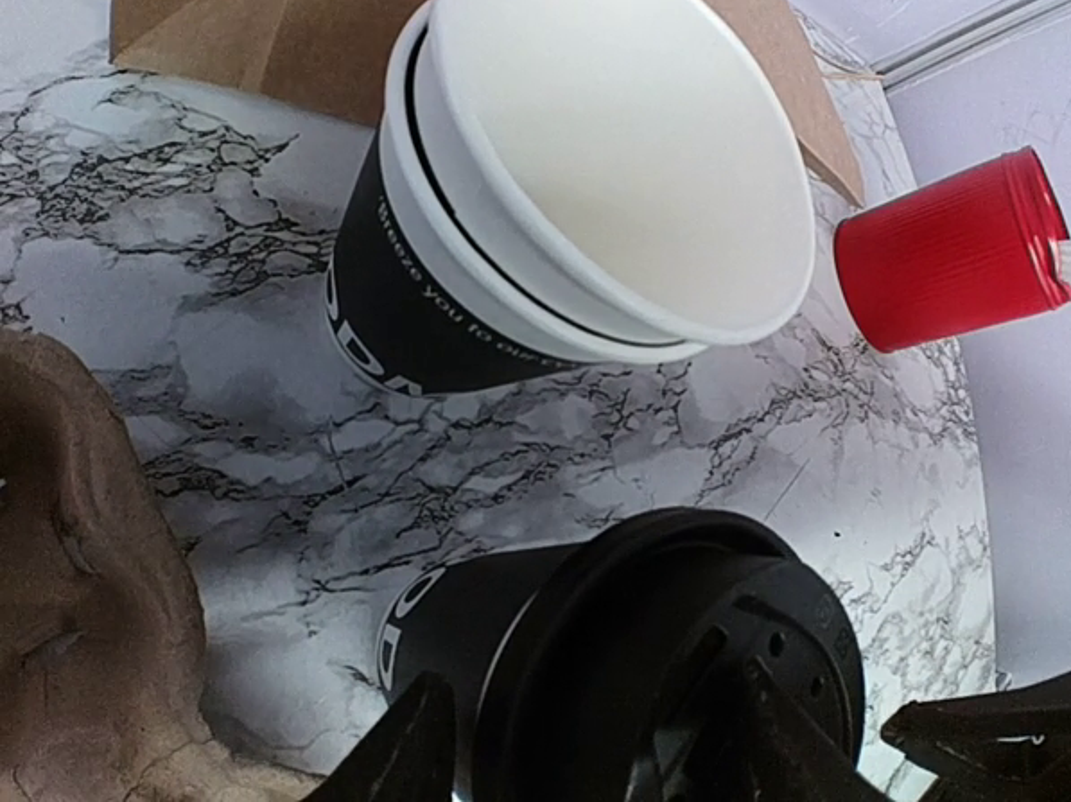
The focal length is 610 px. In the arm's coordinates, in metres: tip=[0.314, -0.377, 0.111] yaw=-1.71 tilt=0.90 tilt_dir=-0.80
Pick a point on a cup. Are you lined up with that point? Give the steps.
Cup: at (592, 657)
Spot straight below the gripper: (590, 698)
Gap right in the image ≈ -0.005 m
Gap up in the image ≈ 0.009 m
Image right, in the arm's axes = (cos(yaw), sin(yaw)) = (cos(-1.71), sin(-1.71)) = (-0.139, -0.990)
Image up, in the arm's axes = (-sin(yaw), cos(yaw)) = (0.990, -0.139)
Move = gap right * image right + gap up * image up = -0.005 * (-0.139, -0.990) + 0.009 * (0.990, -0.139) = (0.010, 0.004) m
New position = tip + move = (0.314, -0.377) + (0.010, 0.004) = (0.324, -0.373) m
Length of the move = sqrt(0.010^2 + 0.004^2) = 0.011 m
Lined up (within 0.02 m)? 0.011 < 0.02, so yes
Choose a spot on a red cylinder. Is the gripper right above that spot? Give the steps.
Red cylinder: at (955, 259)
Spot straight below the gripper: (590, 698)
Gap right in the image ≈ 0.300 m
Gap up in the image ≈ 0.176 m
Image right, in the arm's axes = (cos(yaw), sin(yaw)) = (cos(-1.71), sin(-1.71)) = (-0.139, -0.990)
Image up, in the arm's axes = (-sin(yaw), cos(yaw)) = (0.990, -0.139)
Move = gap right * image right + gap up * image up = 0.300 * (-0.139, -0.990) + 0.176 * (0.990, -0.139) = (0.133, -0.321) m
New position = tip + move = (0.314, -0.377) + (0.133, -0.321) = (0.447, -0.698) m
Length of the move = sqrt(0.133^2 + (-0.321)^2) = 0.347 m
Lined up (within 0.02 m)? 0.347 >= 0.02, so no
